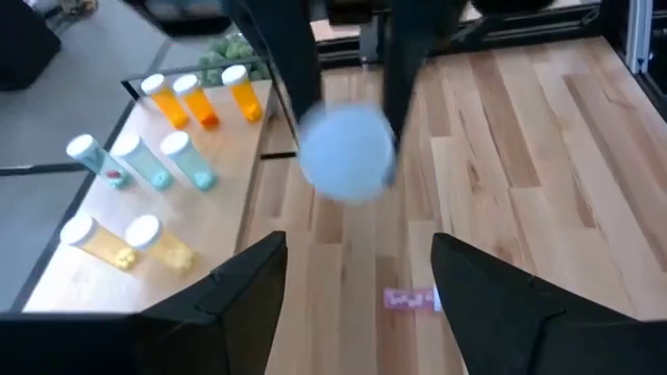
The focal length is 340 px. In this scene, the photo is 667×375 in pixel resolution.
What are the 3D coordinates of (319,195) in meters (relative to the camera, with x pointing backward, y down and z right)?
(-0.499, 0.007, -0.024)

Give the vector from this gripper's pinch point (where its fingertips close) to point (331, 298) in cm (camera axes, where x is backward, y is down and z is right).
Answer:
(-30.1, 11.2, -1.5)

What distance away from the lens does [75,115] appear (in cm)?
221.7

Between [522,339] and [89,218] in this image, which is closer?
[522,339]

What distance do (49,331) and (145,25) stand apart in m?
3.434

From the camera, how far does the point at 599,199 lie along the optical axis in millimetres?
418

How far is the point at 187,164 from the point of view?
32.0cm

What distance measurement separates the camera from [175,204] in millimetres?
344

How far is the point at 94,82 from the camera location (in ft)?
7.887

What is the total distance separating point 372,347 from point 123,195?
1.048ft

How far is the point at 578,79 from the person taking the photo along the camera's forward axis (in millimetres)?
534

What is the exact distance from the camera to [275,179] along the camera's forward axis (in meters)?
0.532

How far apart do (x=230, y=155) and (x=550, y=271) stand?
38.3 cm

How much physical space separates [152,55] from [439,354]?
2841 millimetres

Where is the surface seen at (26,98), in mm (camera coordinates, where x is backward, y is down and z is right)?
(-2442, -673, -2260)

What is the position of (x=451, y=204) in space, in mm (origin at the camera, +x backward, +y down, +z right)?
(-452, 19, 155)

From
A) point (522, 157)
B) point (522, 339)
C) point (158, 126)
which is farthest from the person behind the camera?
point (522, 157)

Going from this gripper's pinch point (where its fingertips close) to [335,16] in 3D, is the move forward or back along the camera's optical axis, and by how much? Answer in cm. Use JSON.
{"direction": "forward", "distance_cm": 5.8}

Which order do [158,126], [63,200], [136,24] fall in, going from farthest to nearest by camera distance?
[136,24]
[63,200]
[158,126]

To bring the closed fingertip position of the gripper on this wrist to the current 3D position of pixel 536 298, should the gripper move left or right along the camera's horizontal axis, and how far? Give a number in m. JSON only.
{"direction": "right", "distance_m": 0.029}

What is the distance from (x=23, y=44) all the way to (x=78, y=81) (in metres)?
0.550

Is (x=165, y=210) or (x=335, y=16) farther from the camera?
(x=165, y=210)

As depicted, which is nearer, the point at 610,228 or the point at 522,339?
the point at 522,339

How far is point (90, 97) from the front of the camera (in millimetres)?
2307

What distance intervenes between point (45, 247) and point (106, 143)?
2.210 ft

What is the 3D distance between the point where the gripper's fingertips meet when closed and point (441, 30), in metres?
0.086

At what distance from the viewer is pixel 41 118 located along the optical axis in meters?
2.268
